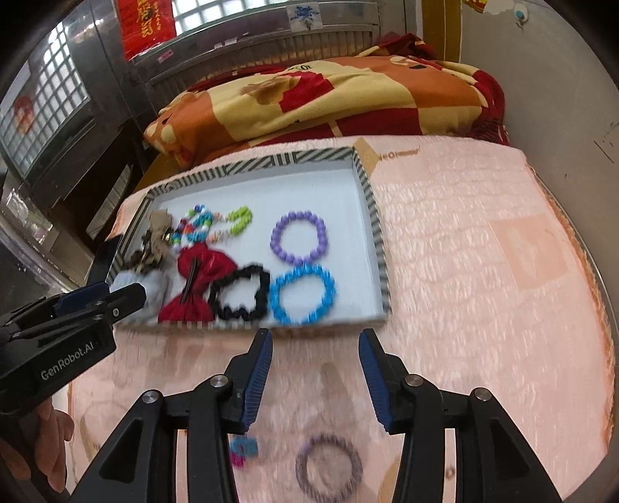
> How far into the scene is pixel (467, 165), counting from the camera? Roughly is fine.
about 11 in
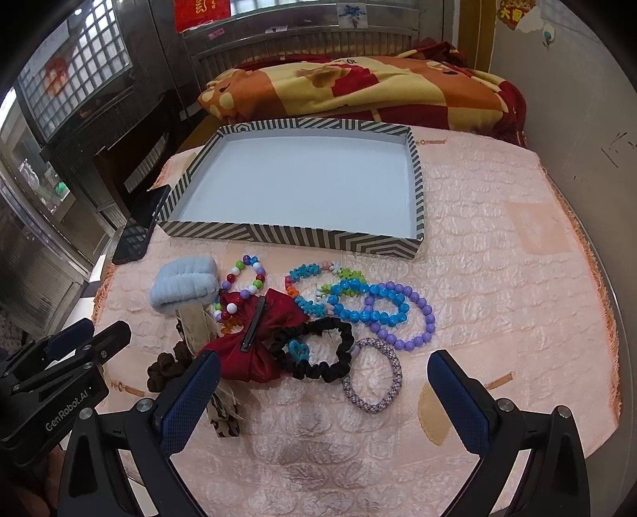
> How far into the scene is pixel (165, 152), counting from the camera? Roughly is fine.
about 21 in
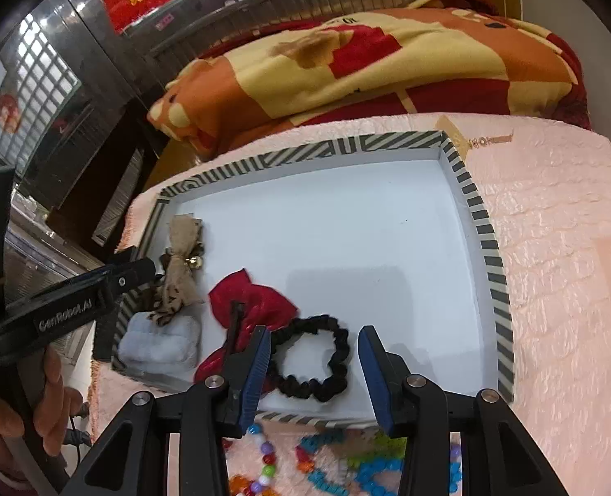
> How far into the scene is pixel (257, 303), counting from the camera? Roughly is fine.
about 7 in
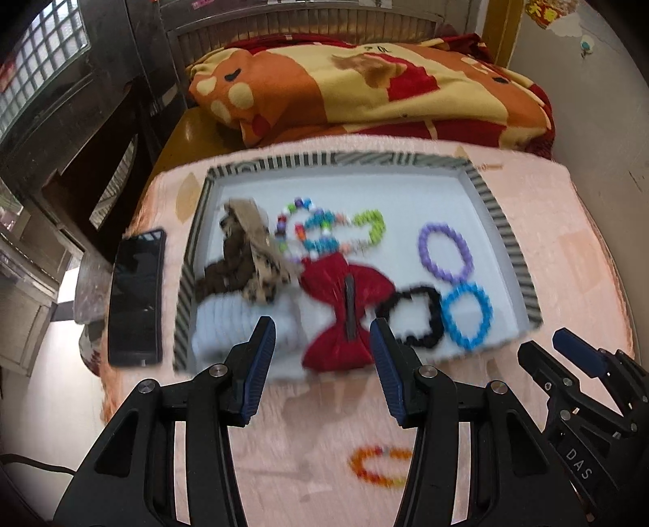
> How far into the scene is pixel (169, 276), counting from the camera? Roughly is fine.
about 9 in
